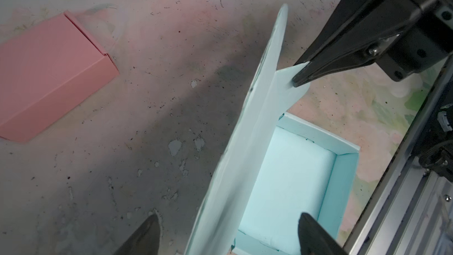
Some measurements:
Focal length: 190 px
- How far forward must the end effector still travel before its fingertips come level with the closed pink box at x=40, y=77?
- 7 inches
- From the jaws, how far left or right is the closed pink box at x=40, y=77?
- left by 9 inches
